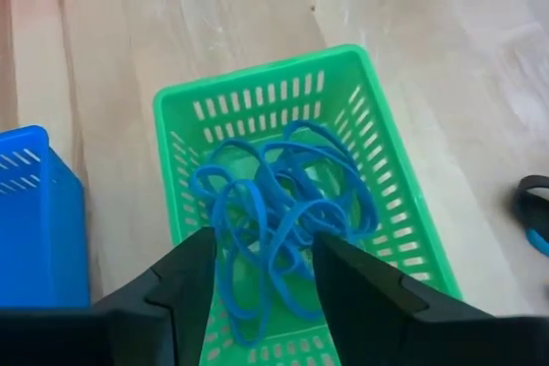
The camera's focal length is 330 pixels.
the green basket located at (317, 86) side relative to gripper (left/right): right
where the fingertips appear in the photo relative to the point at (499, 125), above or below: below
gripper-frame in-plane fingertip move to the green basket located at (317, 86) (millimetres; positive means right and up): [35, 41]
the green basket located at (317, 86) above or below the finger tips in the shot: above
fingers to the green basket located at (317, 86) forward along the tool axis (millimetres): 98
